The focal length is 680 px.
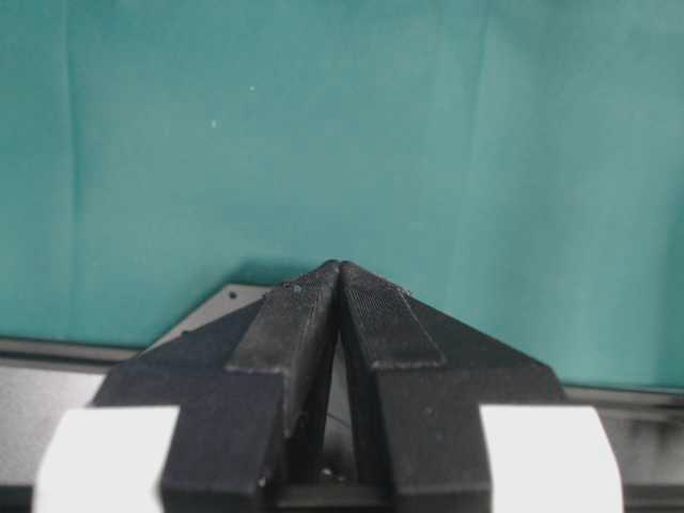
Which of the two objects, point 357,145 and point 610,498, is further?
point 357,145

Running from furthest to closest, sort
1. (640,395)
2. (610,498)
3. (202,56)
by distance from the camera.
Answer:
1. (640,395)
2. (202,56)
3. (610,498)

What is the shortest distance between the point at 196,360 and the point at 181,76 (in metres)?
0.311

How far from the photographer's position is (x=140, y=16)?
1.132 ft

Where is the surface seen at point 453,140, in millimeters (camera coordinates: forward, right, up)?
(364, 66, 60)

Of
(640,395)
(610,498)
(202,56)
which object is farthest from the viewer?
(640,395)

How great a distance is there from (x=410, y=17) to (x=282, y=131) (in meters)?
0.089

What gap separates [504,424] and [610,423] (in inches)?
14.81

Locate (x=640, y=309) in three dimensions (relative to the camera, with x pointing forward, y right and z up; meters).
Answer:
(0.386, 0.177, -0.032)

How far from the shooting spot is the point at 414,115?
361mm

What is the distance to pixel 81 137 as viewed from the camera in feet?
1.156

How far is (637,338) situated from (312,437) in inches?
13.82

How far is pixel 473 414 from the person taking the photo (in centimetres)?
5.4

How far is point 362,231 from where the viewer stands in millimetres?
370

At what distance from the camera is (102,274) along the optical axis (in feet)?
1.199

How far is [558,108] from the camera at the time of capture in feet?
1.198

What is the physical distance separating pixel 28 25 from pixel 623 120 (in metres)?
0.317

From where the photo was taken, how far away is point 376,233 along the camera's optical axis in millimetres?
370

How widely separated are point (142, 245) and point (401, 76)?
6.45 inches

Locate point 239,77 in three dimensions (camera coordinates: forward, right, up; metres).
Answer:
(0.352, -0.047, 0.091)

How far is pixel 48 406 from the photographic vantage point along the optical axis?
0.366 m

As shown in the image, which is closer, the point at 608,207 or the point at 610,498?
the point at 610,498
